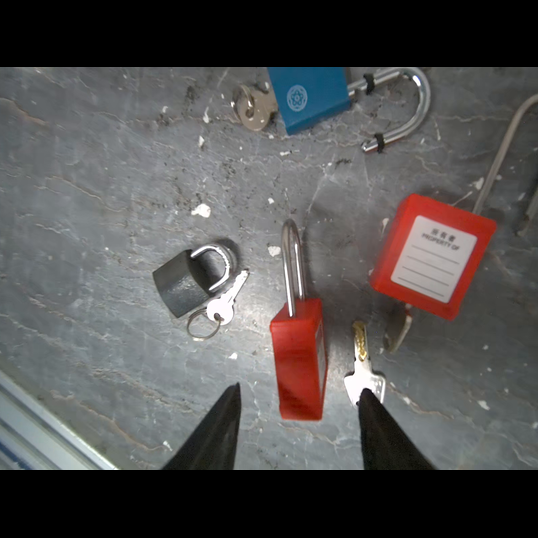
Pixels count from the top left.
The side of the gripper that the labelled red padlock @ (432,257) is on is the right.
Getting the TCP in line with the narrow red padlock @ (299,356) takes 1 millimeter right and 8 millimeters up.
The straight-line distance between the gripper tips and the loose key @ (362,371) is 57 millimeters.
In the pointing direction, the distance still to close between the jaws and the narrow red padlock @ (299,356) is 14 millimeters.
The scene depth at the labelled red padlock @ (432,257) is 103 millimeters.
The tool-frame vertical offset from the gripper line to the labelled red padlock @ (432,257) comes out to 45 millimeters up.
